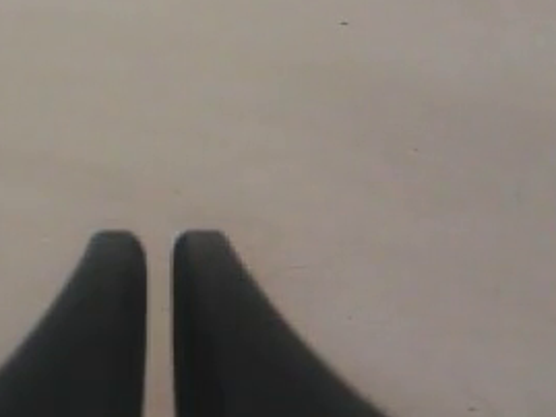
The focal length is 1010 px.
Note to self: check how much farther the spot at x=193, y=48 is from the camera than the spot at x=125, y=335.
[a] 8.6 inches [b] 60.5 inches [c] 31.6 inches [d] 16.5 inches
d
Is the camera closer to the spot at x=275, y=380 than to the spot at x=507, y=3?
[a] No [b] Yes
b
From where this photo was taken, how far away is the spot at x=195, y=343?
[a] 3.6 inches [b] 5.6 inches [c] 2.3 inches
a
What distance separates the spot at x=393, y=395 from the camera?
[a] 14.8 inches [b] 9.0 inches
a
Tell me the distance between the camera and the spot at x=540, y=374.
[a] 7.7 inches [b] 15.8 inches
b
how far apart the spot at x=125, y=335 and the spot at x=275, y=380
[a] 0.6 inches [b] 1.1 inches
a
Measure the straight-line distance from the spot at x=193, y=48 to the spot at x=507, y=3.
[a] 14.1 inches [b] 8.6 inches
b
